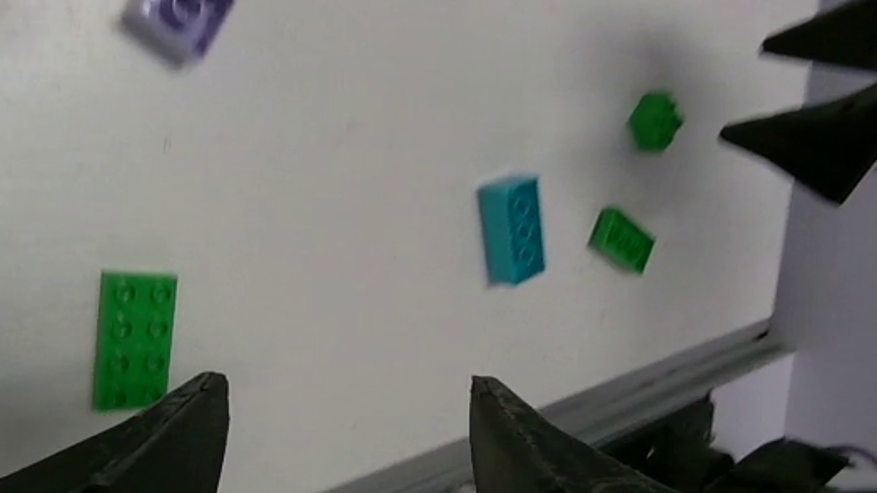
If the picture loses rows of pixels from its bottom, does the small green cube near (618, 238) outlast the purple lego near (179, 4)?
no
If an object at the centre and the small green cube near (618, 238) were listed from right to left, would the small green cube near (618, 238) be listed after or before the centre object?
before
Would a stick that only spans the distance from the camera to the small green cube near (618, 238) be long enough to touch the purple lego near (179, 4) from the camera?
yes
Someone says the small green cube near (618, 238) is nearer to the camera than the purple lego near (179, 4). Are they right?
no
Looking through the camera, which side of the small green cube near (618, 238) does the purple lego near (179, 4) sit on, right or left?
left
